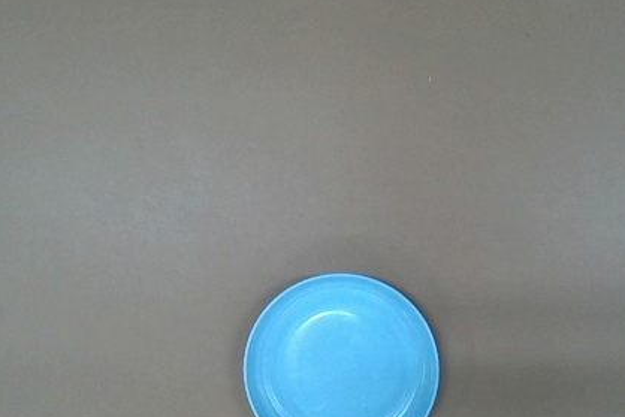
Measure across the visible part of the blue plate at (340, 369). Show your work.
True size ≈ 20.2 cm
Edge pixels: (242, 370), (440, 370)
Size in the image = 440 - 242 = 198 px
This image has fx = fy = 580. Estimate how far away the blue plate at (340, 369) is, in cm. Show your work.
Distance from the camera = focal length × true size / size in the image = 580 × 20.2 / 198 = 59.2 cm
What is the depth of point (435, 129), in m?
0.602
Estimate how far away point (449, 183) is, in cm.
60.5
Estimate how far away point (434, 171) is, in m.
0.604
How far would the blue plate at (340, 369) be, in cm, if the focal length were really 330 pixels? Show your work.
Distance from the camera = focal length × true size / size in the image = 330 × 20.2 / 198 = 33.7 cm
